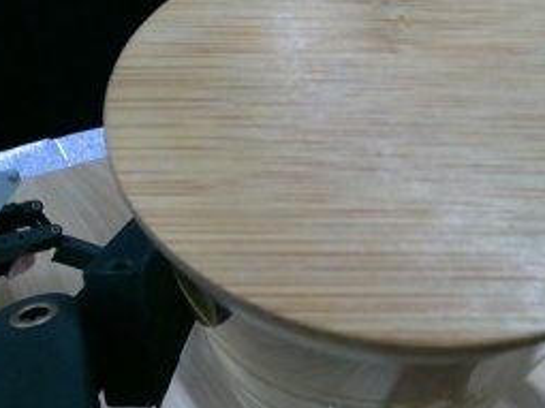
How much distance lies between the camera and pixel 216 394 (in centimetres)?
34.3

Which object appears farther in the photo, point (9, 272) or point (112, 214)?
point (112, 214)

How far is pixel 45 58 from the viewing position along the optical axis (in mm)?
1161

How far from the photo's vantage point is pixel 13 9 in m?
1.062

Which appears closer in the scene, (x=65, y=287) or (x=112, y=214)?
(x=65, y=287)

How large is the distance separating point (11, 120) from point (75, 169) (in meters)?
0.834

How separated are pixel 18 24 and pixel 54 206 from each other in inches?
31.98

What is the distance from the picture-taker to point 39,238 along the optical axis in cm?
32.7

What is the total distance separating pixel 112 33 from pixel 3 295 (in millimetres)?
978

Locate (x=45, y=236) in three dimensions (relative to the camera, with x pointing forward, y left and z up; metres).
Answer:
(0.330, 0.152, -0.021)

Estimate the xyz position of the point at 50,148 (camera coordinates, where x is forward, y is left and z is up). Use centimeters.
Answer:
(162.3, 73.9, 18.8)

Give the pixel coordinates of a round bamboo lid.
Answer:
(402, 144)

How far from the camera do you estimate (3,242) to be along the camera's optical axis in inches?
12.07

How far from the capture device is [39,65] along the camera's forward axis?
3.815 ft

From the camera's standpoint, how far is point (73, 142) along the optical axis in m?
1.651

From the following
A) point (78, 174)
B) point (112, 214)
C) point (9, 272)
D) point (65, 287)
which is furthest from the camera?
point (78, 174)

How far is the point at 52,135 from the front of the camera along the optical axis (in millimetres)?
1302

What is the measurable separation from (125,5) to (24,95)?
0.332 metres
